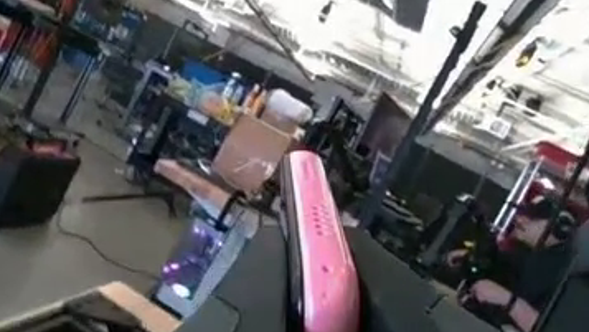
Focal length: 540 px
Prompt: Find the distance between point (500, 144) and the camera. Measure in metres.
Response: I'd say 4.769 m.

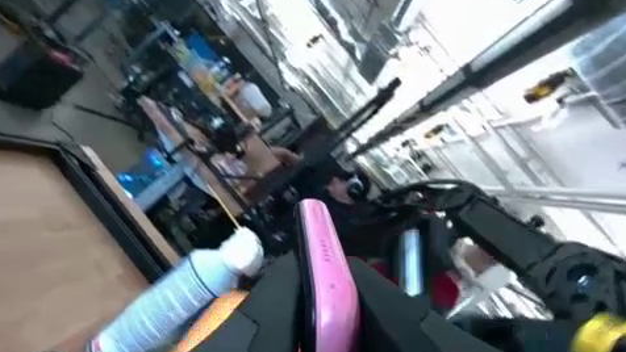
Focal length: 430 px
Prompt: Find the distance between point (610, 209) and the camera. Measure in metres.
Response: I'd say 3.380 m.

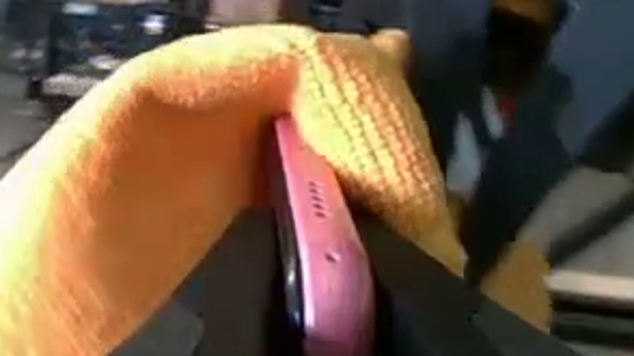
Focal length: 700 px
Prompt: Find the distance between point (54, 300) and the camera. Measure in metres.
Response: I'd say 0.102 m.

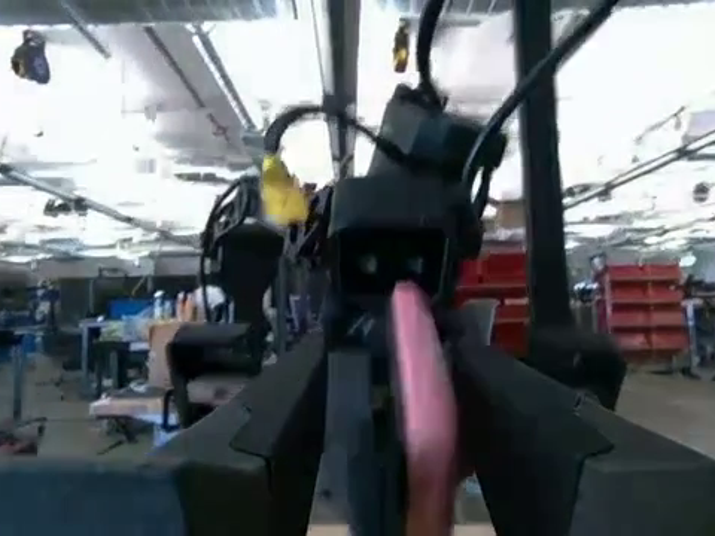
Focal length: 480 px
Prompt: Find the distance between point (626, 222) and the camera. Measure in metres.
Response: I'd say 5.049 m.

